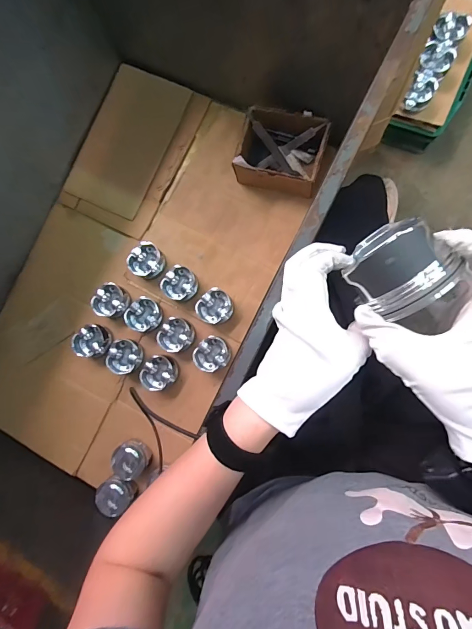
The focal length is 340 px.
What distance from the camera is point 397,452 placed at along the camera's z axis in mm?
397

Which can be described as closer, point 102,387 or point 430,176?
point 102,387

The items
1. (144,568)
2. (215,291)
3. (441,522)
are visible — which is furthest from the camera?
(215,291)

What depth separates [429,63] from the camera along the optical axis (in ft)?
2.799

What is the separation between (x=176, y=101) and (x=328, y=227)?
551 mm

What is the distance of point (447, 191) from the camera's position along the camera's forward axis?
101.7 centimetres

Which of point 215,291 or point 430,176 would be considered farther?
point 430,176

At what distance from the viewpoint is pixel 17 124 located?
2.492 feet

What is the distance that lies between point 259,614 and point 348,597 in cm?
5.0

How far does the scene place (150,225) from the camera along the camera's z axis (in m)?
0.909

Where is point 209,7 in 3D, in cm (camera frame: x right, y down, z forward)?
(-5.6, -64.7, 72.0)

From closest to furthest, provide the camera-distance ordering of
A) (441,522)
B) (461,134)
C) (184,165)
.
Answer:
(441,522) < (184,165) < (461,134)

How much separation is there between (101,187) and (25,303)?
0.379 meters

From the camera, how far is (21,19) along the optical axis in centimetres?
66.9

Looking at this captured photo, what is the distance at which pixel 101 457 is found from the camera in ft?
2.835

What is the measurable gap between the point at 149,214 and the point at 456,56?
86.8cm

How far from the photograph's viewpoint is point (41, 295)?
3.031ft

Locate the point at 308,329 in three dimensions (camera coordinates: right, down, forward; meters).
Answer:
(0.059, 0.012, 0.281)

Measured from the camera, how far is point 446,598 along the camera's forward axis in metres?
0.188

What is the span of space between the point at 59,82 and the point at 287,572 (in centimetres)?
101.8

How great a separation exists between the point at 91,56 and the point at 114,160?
234 mm

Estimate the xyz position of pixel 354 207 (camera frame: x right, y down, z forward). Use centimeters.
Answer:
(25.3, -22.9, 73.2)

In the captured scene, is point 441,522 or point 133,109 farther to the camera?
point 133,109
